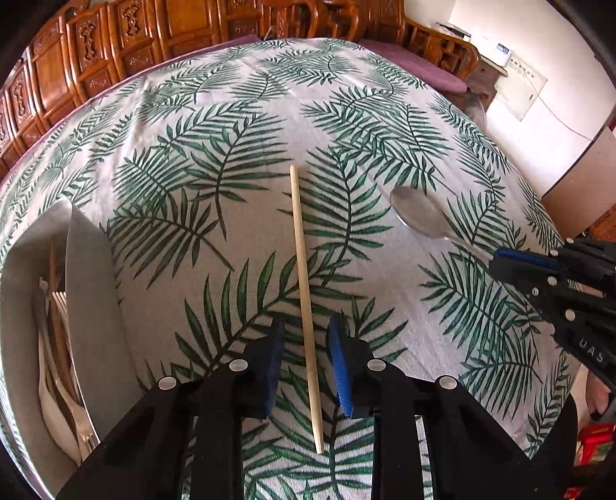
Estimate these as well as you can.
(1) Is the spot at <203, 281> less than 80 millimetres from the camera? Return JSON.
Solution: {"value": false}
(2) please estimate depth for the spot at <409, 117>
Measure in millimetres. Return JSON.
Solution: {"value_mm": 239}
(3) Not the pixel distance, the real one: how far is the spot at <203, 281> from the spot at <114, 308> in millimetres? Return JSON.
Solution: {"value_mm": 68}
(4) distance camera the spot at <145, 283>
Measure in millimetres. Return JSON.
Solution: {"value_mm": 131}
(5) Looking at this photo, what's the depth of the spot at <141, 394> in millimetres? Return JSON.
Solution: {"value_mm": 100}
